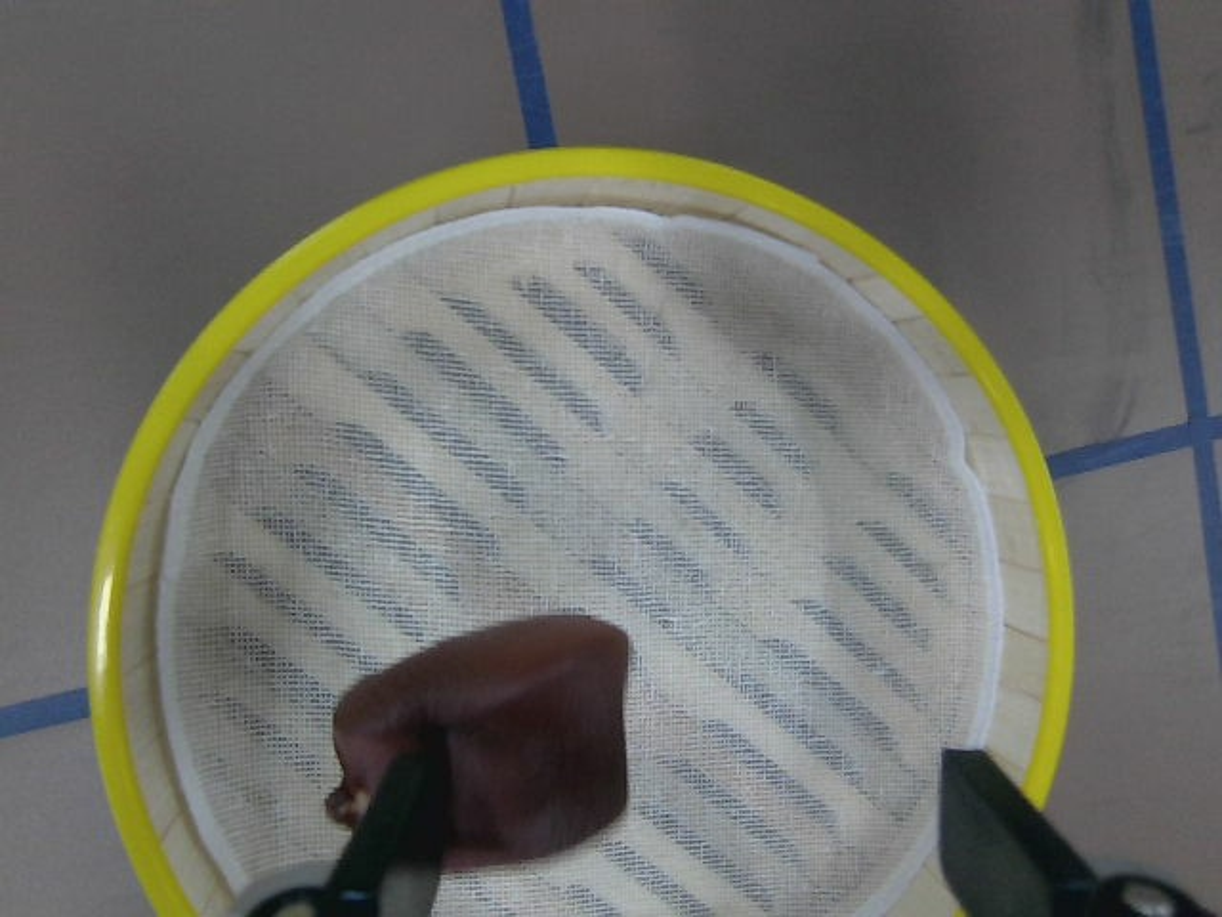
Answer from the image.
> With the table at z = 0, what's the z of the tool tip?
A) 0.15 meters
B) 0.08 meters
A) 0.15 meters
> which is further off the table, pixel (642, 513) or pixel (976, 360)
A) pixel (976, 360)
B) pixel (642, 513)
A) pixel (976, 360)
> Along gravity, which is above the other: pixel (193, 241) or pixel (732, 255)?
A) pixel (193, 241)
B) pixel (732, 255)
B) pixel (732, 255)
